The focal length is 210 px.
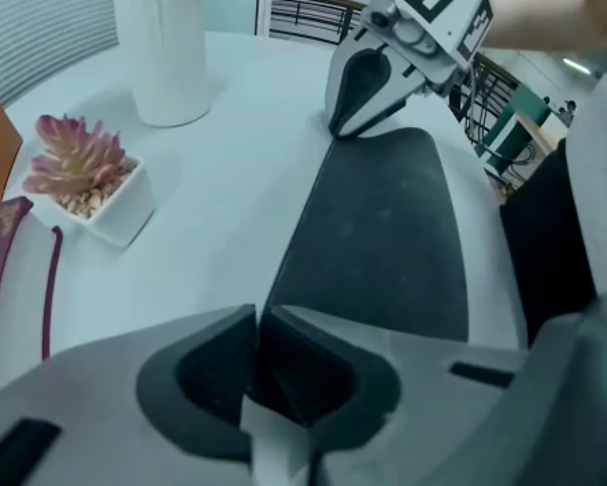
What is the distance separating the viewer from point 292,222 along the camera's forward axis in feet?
0.504

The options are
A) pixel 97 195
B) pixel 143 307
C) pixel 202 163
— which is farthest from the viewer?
pixel 202 163

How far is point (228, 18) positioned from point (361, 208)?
2.326m

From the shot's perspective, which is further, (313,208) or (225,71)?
(225,71)

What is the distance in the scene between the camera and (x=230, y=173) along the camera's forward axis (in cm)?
16.2

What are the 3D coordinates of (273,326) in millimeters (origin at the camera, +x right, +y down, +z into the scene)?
(-15, 44, 105)

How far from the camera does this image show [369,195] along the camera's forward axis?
178mm

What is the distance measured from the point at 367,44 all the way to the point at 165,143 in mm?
229

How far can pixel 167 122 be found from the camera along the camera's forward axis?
16.6cm

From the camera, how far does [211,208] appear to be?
14.3 cm

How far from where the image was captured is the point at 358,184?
0.596ft

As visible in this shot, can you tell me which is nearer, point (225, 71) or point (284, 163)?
point (284, 163)

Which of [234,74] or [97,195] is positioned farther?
[234,74]

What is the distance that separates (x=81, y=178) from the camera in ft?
0.206

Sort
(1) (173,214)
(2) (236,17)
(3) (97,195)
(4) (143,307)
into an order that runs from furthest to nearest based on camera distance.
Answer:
1. (2) (236,17)
2. (1) (173,214)
3. (4) (143,307)
4. (3) (97,195)

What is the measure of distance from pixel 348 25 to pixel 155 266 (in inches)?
92.35

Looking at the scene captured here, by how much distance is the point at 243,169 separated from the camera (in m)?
0.168

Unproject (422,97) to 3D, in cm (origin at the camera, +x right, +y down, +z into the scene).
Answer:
(29.2, -31.8, 38.4)

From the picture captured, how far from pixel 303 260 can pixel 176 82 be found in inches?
8.07

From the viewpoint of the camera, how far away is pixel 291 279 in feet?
0.462

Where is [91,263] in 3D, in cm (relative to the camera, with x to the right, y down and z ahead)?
(-14.4, 2.2, 10.0)

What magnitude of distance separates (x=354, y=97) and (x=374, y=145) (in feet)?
0.189

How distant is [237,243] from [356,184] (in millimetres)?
117
